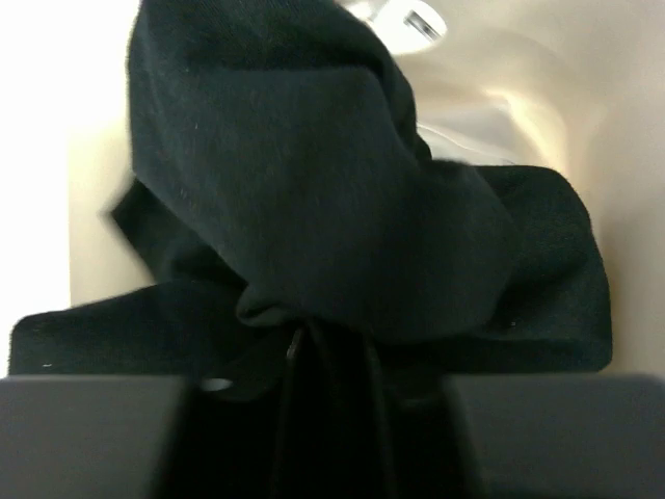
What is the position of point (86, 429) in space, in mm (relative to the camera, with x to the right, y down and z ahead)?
(-20, 14, 32)

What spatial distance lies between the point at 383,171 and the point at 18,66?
20.1cm

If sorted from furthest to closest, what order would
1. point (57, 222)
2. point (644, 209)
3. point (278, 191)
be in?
point (57, 222)
point (644, 209)
point (278, 191)

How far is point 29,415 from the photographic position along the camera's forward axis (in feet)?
0.104

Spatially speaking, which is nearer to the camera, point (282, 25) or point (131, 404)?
point (131, 404)

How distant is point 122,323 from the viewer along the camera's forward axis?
0.104m

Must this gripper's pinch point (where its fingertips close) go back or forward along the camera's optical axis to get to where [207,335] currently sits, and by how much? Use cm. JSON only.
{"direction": "back", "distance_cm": 4.2}

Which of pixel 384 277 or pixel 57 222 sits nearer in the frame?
pixel 384 277

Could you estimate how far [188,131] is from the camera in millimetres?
92

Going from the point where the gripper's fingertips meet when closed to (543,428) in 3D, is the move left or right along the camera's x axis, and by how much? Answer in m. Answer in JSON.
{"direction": "right", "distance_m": 0.018}

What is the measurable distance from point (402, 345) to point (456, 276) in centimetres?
2.1

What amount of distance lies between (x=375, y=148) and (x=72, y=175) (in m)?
0.250

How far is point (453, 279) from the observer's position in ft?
0.322

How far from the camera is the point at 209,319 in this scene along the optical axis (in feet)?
0.361

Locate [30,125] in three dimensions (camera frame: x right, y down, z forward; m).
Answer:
(-0.164, -0.069, 0.216)

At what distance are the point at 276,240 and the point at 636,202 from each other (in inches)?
7.07

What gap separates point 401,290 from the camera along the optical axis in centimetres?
9.5

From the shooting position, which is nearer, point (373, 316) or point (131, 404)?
point (131, 404)

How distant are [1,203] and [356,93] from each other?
0.255 meters

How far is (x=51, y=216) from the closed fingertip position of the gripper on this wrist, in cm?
23.5

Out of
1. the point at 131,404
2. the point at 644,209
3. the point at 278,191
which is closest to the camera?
the point at 131,404

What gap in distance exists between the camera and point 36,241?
0.282 m

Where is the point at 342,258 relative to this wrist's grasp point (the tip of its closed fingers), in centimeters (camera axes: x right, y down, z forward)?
(0.3, -1.8, -5.9)

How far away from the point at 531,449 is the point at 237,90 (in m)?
0.086

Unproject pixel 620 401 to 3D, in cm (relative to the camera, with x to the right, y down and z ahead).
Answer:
(2.2, 1.2, 3.2)

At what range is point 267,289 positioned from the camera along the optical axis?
9.2 centimetres

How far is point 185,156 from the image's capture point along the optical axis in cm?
9.3
